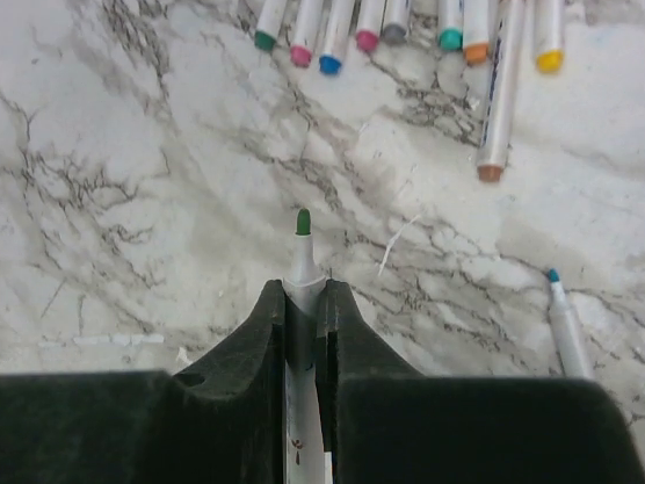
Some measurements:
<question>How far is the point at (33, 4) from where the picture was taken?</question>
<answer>302 mm.</answer>
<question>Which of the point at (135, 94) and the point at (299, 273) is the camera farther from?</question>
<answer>The point at (135, 94).</answer>
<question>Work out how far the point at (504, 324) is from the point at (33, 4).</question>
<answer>356 mm.</answer>
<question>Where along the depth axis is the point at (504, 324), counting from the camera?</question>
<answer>230 mm.</answer>
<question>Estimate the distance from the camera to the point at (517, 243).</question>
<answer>229 mm.</answer>
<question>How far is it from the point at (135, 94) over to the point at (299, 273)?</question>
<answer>207 mm.</answer>
